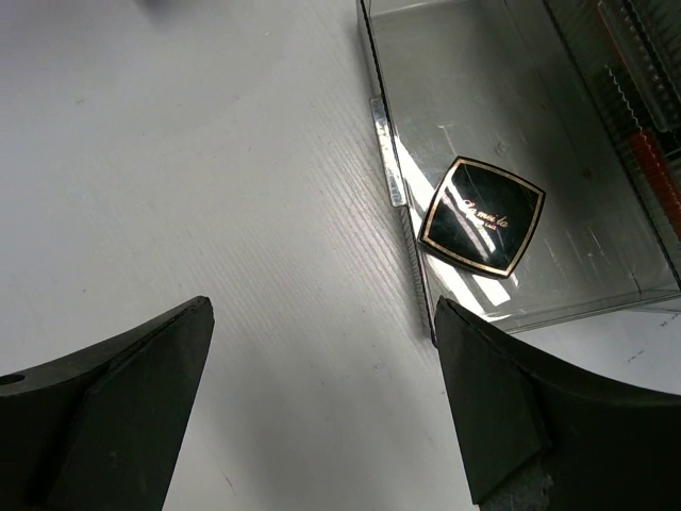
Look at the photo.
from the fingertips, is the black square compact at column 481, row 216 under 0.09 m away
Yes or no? no
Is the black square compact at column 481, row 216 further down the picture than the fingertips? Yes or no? no
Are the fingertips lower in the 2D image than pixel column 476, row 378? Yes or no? no
